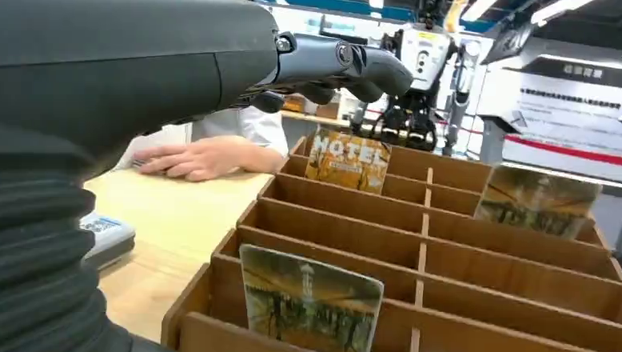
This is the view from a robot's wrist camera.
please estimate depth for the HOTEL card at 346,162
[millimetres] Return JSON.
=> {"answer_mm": 234}
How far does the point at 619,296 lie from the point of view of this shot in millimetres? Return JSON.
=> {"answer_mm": 163}
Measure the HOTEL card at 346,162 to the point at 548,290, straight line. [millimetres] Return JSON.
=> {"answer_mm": 133}
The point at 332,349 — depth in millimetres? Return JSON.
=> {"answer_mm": 144}
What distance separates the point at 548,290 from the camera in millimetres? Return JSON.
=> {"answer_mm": 170}
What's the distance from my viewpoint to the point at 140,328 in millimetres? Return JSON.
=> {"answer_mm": 221}
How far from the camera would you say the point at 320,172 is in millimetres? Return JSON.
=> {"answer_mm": 236}
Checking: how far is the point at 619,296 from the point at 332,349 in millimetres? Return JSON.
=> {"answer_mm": 142}
